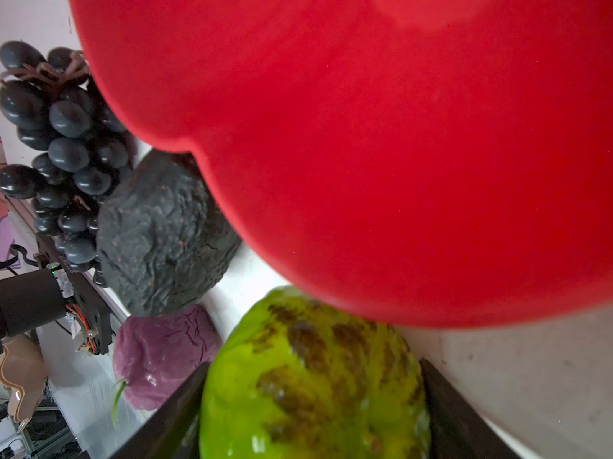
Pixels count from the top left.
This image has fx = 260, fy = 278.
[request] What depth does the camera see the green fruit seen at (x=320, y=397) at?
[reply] 2.3 in
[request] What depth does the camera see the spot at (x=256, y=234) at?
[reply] 2.4 in
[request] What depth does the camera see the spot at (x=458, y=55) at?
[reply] 2.6 in
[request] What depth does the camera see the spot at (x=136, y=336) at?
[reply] 5.8 in
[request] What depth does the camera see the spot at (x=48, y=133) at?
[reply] 6.0 in
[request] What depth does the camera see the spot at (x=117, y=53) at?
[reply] 3.4 in
